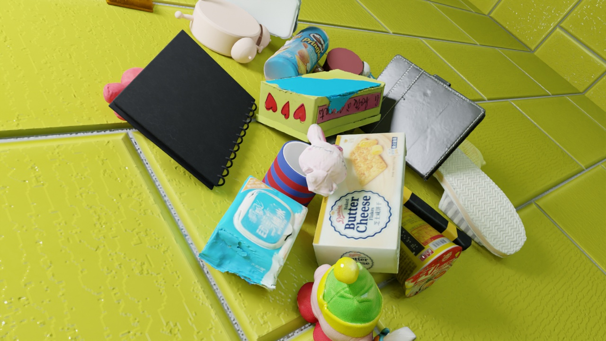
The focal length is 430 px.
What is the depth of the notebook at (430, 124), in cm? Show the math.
Edge pixels: (378, 75), (462, 141)
Real span ≈ 20.0 cm
Apparent span = sqrt((462 - 378)^2 + (141 - 75)^2) = 107 px
Depth = focal length * real span / apparent span = 430 * 20.0 / 107 = 80.4 cm
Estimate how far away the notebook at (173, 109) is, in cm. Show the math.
Edge pixels: (124, 87), (224, 181)
Real span ≈ 19.7 cm
Apparent span = sqrt((224 - 124)^2 + (181 - 87)^2) = 137 px
Depth = focal length * real span / apparent span = 430 * 19.7 / 137 = 61.8 cm
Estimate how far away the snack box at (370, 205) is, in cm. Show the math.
Edge pixels: (380, 133), (370, 272)
Real span ≈ 19.1 cm
Apparent span = sqrt((380 - 370)^2 + (272 - 133)^2) = 139 px
Depth = focal length * real span / apparent span = 430 * 19.1 / 139 = 59.1 cm
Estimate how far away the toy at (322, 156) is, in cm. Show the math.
Edge pixels: (317, 124), (317, 194)
Real span ≈ 9.0 cm
Apparent span = 194 - 124 = 70 px
Depth = focal length * real span / apparent span = 430 * 9.0 / 70 = 55.3 cm
